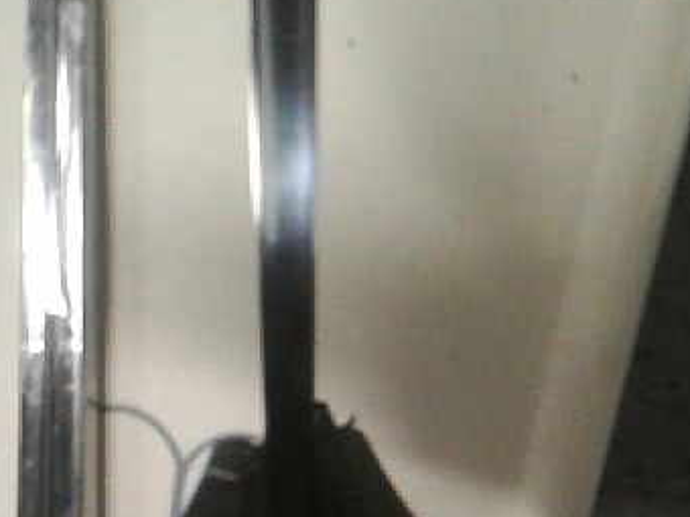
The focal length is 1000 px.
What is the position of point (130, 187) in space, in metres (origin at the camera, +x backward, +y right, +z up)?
(-0.158, -0.034, 0.011)

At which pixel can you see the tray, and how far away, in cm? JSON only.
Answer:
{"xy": [486, 82], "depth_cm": 14.6}

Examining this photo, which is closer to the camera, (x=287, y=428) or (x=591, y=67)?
(x=287, y=428)

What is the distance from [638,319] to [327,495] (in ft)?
0.228

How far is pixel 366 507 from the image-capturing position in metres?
0.094

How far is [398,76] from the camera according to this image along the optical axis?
147 mm

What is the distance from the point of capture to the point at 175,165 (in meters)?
0.156

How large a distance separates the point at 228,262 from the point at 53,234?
0.029 meters

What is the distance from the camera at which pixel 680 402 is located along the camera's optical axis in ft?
0.501

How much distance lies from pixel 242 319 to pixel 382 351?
0.023 m

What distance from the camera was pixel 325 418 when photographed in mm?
118

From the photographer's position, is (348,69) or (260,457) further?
(348,69)

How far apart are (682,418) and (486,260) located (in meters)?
0.037

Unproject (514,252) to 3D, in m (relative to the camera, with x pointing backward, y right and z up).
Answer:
(-0.150, 0.025, 0.001)

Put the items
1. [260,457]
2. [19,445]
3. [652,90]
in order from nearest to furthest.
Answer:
[260,457]
[652,90]
[19,445]

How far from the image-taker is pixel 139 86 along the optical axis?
15.4 cm

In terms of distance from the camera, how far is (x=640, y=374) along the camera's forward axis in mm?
153

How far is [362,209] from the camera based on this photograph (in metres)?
0.152

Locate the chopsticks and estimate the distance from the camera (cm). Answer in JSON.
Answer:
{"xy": [55, 181], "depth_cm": 15.9}
